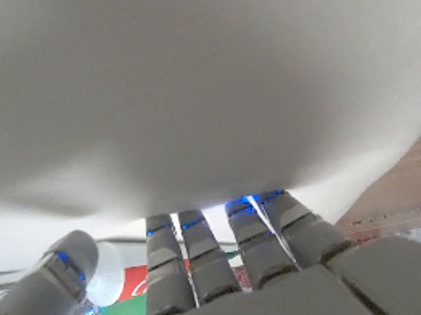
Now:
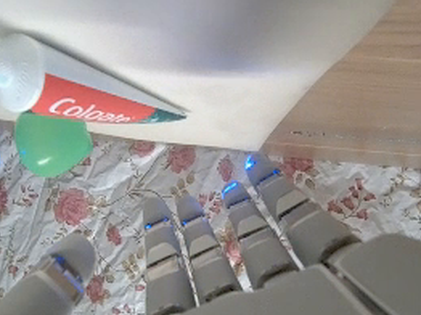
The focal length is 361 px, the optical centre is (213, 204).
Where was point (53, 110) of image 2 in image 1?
[134, 293]
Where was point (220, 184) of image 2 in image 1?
hidden
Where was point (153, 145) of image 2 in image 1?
hidden
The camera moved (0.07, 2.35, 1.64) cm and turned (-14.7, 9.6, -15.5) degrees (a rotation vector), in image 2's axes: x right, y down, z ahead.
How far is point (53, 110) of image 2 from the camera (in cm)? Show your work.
Match in image 1: (134, 293)
Lens distortion: small, but non-square pixels can throw off triangulation
Estimated depth ≈ 21.0 cm
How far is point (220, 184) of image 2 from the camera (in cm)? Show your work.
Match in image 1: hidden, so can't triangulate
Estimated depth ≈ 73.1 cm
